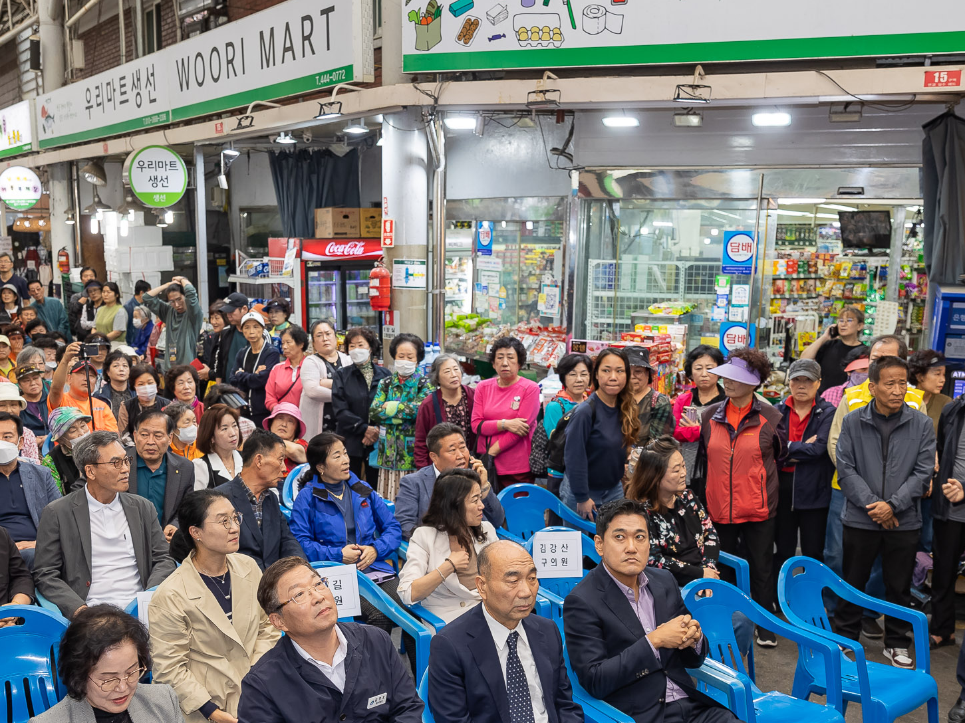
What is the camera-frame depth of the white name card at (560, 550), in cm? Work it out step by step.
Edges: (531, 553), (582, 553)
Actual span across the view ≈ 24.0 cm
Apparent span = 582 − 531 = 51 px
Focal length ≈ 980 px
Distance from the camera = focal length × actual span / apparent span = 980 × 24.0 / 51 = 461.2 cm
